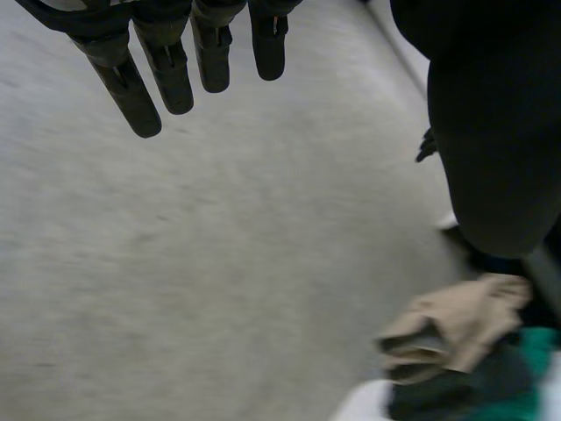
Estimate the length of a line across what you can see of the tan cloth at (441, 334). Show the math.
Physical size ~ 22.1 cm
Edges: (384, 353), (516, 311)
Apparent size = sqrt((516 - 384)**2 + (353 - 311)**2) = 139 px
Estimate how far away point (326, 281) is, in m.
0.997
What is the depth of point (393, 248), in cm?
130.3
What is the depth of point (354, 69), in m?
1.844
